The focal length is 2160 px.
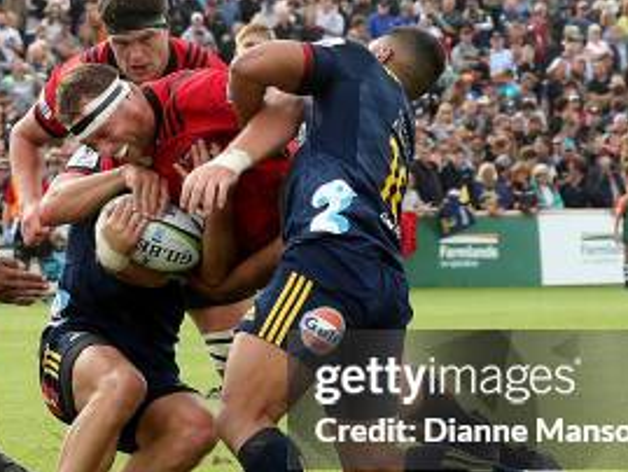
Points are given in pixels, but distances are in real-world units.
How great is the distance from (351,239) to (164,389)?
1182 millimetres

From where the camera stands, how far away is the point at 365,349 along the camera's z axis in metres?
7.97

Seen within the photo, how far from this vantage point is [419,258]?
34.1 metres

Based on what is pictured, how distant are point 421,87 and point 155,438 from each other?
1.75 meters

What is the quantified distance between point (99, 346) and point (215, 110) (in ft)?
3.41

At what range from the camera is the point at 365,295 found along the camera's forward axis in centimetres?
783

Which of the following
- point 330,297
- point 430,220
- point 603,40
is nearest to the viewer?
point 330,297

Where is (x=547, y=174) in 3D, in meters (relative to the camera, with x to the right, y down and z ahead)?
(3.76, -1.00, 35.18)

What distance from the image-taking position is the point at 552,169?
3635cm

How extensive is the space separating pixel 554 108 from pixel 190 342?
786 inches

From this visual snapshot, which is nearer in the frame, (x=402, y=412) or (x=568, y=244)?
(x=402, y=412)

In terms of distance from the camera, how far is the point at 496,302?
28902 mm

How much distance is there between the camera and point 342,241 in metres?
7.84

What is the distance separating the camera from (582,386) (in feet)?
33.6

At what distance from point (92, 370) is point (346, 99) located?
1.44 meters

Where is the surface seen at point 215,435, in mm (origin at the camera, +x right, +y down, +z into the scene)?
(-376, 767, 8282)

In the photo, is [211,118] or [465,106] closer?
[211,118]

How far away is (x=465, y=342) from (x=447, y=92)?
28917 millimetres

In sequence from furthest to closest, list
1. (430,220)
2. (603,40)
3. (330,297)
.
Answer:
(603,40), (430,220), (330,297)

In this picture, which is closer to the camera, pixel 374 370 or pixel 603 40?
pixel 374 370

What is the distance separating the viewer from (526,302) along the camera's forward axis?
94.8ft

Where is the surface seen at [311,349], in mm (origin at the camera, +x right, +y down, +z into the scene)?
(-9, 404, 7718)

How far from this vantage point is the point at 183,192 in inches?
305
